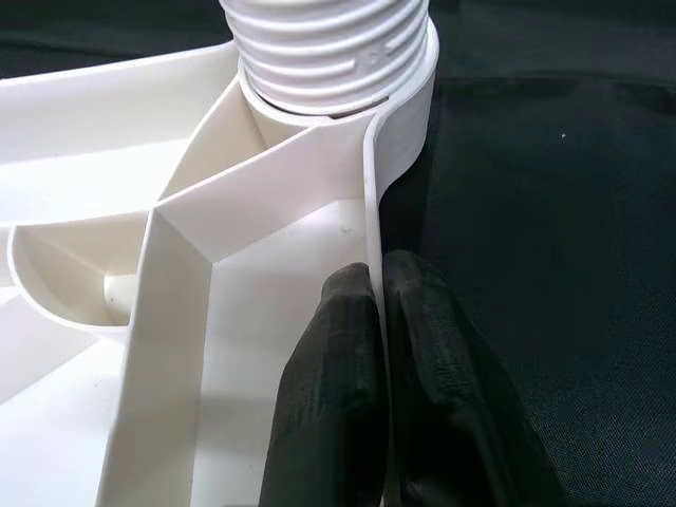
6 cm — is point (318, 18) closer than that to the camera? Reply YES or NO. NO
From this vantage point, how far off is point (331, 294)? 7.9 cm
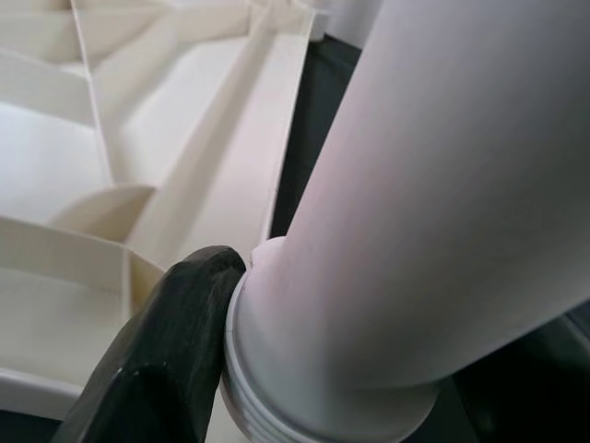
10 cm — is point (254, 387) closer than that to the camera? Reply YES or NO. YES
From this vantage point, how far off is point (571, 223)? 4.4 cm
